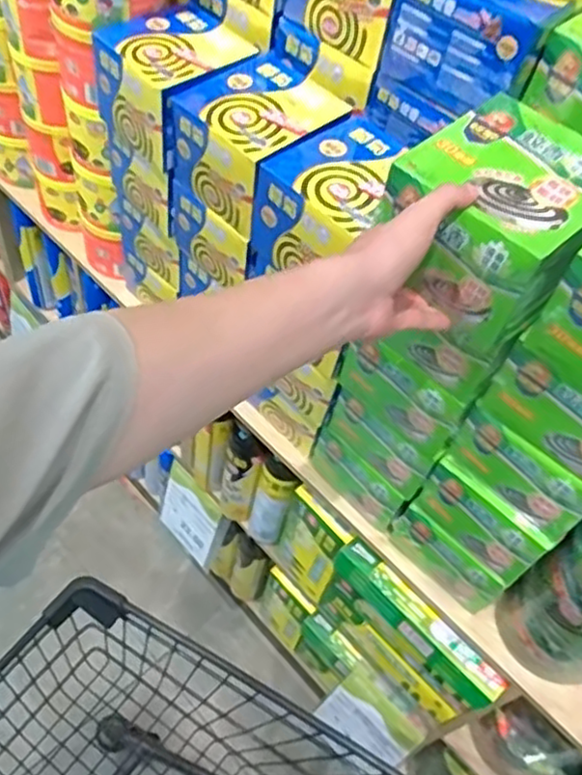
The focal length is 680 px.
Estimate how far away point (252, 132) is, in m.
0.696
